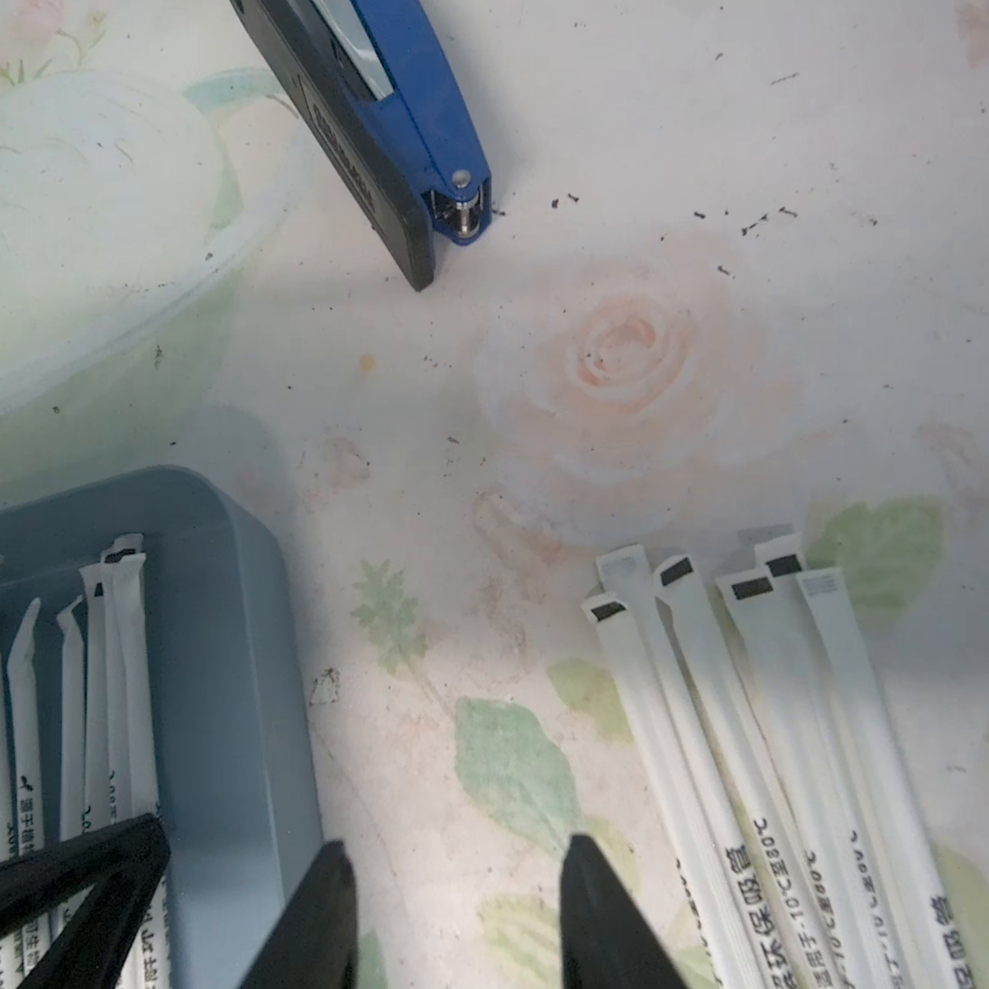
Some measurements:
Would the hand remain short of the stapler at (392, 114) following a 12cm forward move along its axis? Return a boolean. True
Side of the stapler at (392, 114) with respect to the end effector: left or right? Left
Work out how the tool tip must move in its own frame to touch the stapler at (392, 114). Left: 1.8cm, up: 10.9cm, forward: 17.5cm
